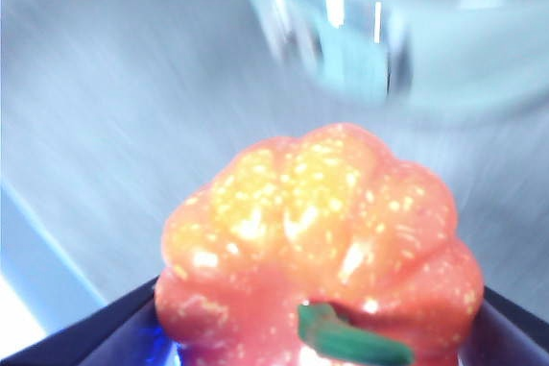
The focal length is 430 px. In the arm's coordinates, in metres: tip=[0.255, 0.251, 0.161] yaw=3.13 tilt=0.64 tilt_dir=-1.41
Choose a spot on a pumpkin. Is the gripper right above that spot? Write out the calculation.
Pumpkin: pixel (322, 275)
Going straight down, the gripper lands at: (314, 280)
Error right in the picture ≈ 0.006 m
Error up in the picture ≈ -0.002 m
Picture right, in the arm's axes = (cos(yaw), sin(yaw)) = (cos(3.13), sin(3.13)) = (-1.000, 0.012)
Picture up, in the arm's axes = (-sin(yaw), cos(yaw)) = (-0.012, -1.000)
Move = error right × picture right + error up × picture up = 0.006 × (-1.000, 0.012) + (-0.002) × (-0.012, -1.000) = (-0.006, 0.002) m
Target = tip + move = (0.255, 0.251) + (-0.006, 0.002) = (0.249, 0.253) m
Length of the move = √((-0.006)² + 0.002²) = 0.006 m
Lined up (within 0.02 m)? 0.006 < 0.02, so yes
